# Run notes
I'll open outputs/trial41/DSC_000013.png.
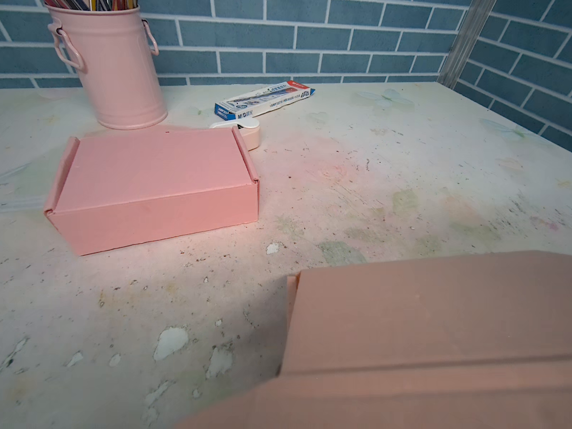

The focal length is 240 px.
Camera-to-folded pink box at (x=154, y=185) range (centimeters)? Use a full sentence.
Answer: As far as I can tell, the folded pink box at (x=154, y=185) is 20.0 centimetres from the camera.
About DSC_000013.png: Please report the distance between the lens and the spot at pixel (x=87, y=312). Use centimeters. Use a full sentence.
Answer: The spot at pixel (x=87, y=312) lies at roughly 16.7 centimetres from the camera.
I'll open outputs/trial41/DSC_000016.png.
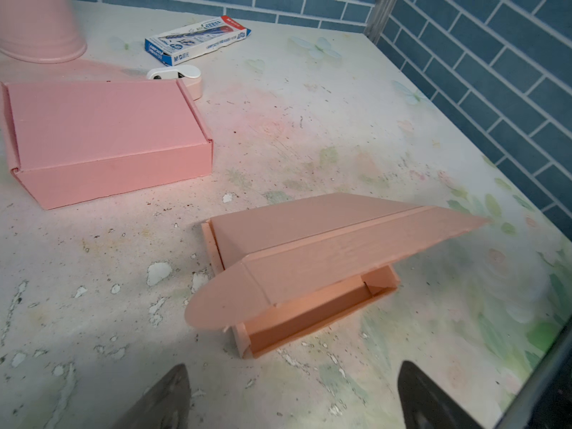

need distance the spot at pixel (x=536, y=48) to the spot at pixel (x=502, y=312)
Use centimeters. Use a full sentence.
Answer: The actual distance between the spot at pixel (x=536, y=48) and the spot at pixel (x=502, y=312) is close to 48.6 centimetres.
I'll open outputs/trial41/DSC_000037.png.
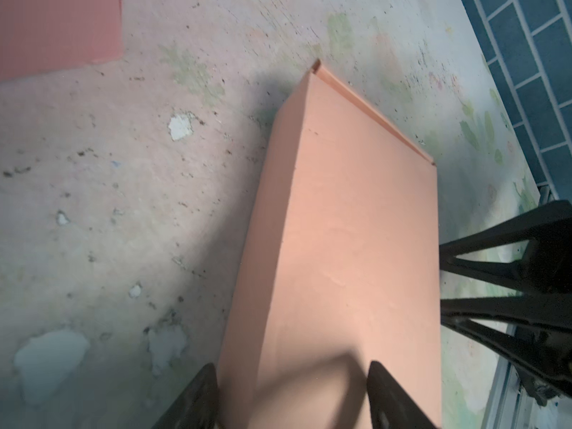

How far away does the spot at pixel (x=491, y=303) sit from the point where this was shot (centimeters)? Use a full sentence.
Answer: Measured from the camera, the spot at pixel (x=491, y=303) is 12.6 centimetres away.
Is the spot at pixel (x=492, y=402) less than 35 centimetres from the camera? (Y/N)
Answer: Y
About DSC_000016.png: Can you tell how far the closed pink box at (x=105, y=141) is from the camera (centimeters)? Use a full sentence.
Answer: Along the camera's viewing axis, the closed pink box at (x=105, y=141) is 22.1 centimetres out.
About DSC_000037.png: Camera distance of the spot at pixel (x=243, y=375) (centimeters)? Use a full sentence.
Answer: From the lens, the spot at pixel (x=243, y=375) is about 8.1 centimetres away.
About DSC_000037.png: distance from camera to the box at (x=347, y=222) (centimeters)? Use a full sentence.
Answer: Looking through the camera, the box at (x=347, y=222) is about 10.9 centimetres away.
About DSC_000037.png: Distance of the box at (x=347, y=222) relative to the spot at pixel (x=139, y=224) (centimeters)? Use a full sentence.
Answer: Between the spot at pixel (x=139, y=224) and the box at (x=347, y=222), the distance is 9.1 centimetres.
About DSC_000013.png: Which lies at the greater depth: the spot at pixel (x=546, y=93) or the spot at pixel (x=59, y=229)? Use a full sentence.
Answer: Of the spot at pixel (x=546, y=93) and the spot at pixel (x=59, y=229), the one with the larger depth is the spot at pixel (x=546, y=93).
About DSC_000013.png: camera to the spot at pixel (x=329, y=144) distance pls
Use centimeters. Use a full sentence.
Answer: The spot at pixel (x=329, y=144) lies at roughly 36.2 centimetres from the camera.
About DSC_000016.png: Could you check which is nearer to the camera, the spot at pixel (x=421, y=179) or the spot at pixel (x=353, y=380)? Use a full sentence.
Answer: From the camera's viewpoint, the closer of the spot at pixel (x=421, y=179) and the spot at pixel (x=353, y=380) is the spot at pixel (x=353, y=380).
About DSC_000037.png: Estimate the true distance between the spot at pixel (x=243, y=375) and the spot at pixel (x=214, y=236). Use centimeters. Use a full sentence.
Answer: The distance from the spot at pixel (x=243, y=375) to the spot at pixel (x=214, y=236) is 6.1 centimetres.
